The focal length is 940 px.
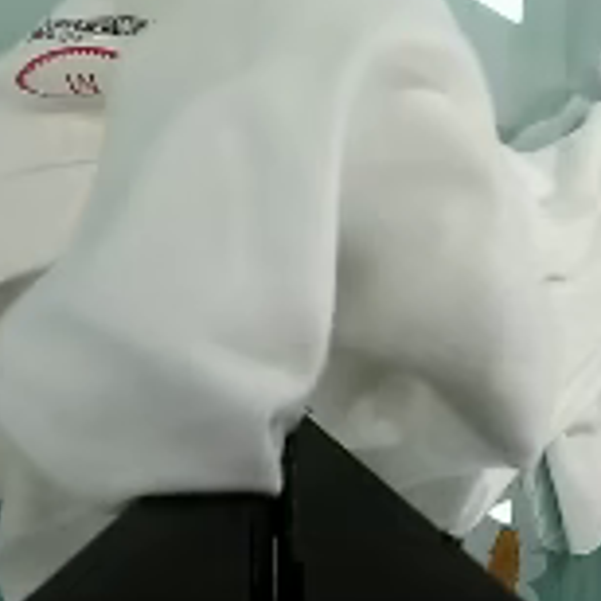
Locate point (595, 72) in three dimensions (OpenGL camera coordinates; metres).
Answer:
(0.173, 0.135, -0.553)

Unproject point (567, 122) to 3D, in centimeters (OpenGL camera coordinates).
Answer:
(14.4, 9.6, -50.5)

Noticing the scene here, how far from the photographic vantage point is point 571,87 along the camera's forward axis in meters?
0.519

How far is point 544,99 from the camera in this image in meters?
0.485

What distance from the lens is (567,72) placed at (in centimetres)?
51.4

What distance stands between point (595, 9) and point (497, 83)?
161mm

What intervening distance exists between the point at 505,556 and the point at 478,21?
0.814 feet

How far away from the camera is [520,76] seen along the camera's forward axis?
45.7cm

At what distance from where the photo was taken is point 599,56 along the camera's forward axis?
561mm

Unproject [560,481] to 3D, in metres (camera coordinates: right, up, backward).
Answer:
(0.137, -0.096, -0.496)

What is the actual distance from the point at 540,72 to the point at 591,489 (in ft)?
0.736

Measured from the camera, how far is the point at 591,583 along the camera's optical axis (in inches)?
22.42

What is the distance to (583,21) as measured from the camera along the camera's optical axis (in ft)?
1.751

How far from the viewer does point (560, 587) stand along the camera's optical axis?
520 millimetres

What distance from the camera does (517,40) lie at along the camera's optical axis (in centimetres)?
45.1
